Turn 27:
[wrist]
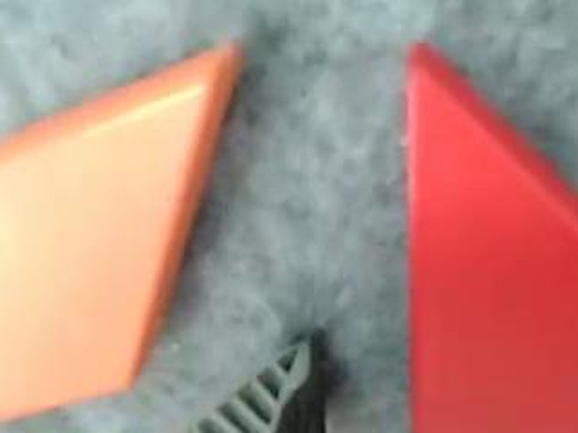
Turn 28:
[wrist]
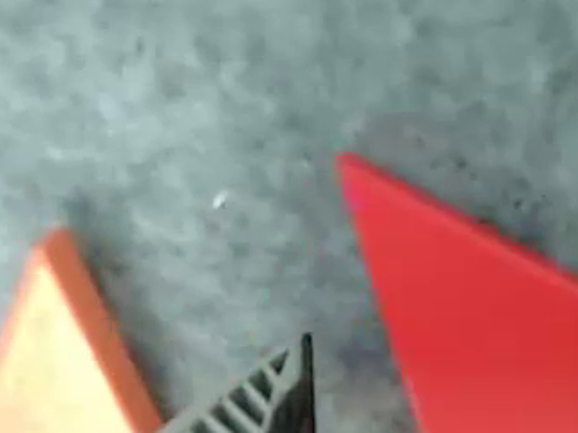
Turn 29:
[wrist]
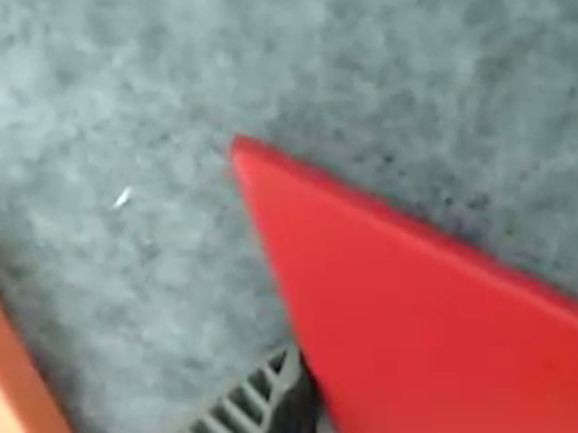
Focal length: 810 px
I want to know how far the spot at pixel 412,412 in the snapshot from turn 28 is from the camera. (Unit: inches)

4.9

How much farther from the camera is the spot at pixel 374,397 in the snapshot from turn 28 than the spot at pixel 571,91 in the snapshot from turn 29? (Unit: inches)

1.0

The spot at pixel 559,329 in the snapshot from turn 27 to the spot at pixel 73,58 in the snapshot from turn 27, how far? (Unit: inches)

2.4

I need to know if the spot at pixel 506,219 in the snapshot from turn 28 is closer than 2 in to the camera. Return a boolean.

False

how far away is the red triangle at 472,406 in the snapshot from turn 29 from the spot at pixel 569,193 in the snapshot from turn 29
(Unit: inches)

1.2

